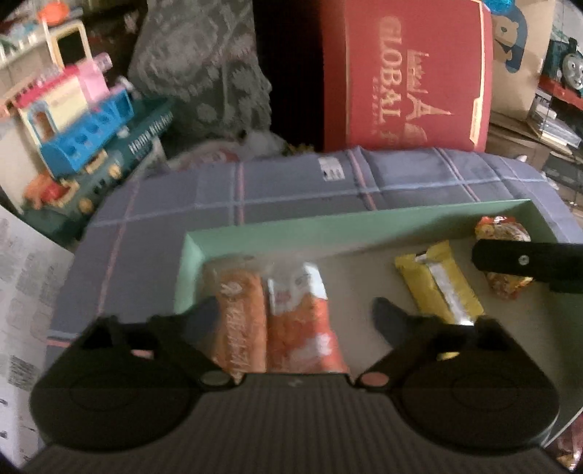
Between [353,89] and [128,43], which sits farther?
[128,43]

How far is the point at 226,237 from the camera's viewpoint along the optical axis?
221 mm

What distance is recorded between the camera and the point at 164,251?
27.2 centimetres

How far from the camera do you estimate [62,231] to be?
1.239 ft

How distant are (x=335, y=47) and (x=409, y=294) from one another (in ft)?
1.320

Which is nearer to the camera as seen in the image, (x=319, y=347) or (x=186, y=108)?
(x=319, y=347)

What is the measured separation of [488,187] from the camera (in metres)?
0.325

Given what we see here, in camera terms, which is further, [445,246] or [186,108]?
[186,108]

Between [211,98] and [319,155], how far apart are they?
53.0cm

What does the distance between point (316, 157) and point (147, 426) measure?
14.05 inches

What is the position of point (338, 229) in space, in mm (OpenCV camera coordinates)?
(38, -3, 230)

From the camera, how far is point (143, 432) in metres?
0.037

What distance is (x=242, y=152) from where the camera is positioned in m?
0.683

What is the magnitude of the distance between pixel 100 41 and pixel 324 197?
0.979 m

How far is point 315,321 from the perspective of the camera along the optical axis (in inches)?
7.98

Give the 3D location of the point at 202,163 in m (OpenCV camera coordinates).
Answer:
(-0.213, -0.164, 0.589)

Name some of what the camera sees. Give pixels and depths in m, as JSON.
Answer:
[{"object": "yellow bar", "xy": [441, 284], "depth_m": 0.209}, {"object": "shallow mint-green box", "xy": [277, 228], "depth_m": 0.221}, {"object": "red-orange patterned pack", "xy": [501, 230], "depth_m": 0.205}, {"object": "plaid grey-blue cloth", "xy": [292, 182], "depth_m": 0.331}]

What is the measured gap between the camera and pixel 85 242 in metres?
0.286
